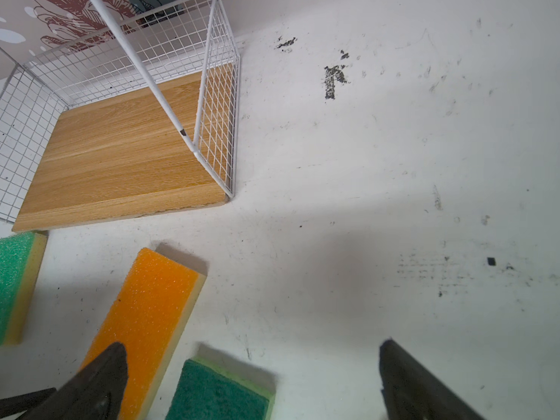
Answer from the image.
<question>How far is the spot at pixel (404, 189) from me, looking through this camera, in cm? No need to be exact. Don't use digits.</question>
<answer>twenty-three centimetres</answer>
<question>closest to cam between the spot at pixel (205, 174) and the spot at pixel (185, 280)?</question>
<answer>the spot at pixel (185, 280)</answer>
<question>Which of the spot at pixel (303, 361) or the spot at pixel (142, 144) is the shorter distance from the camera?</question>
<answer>the spot at pixel (303, 361)</answer>
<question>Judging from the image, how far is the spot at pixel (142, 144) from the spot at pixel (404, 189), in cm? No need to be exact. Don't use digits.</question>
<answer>twenty-nine centimetres</answer>
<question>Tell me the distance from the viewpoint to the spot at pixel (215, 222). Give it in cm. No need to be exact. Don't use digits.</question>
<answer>twenty-five centimetres</answer>
